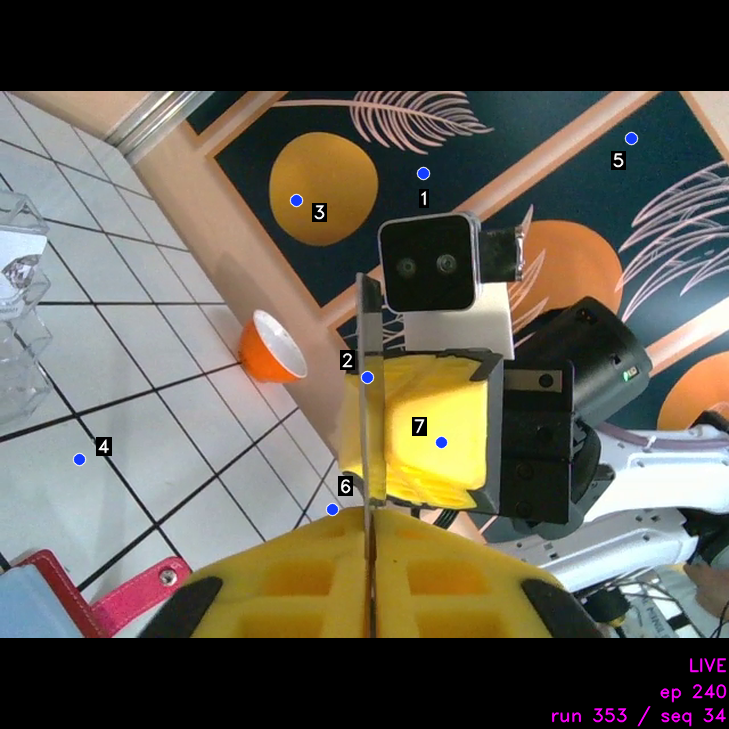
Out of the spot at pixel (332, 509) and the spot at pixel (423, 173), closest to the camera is the spot at pixel (332, 509).
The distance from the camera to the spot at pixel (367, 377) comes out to 9 centimetres.
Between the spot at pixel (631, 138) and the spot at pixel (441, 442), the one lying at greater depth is the spot at pixel (631, 138).
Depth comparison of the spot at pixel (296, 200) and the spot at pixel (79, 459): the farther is the spot at pixel (296, 200).
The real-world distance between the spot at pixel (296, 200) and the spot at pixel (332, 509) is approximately 48 centimetres.
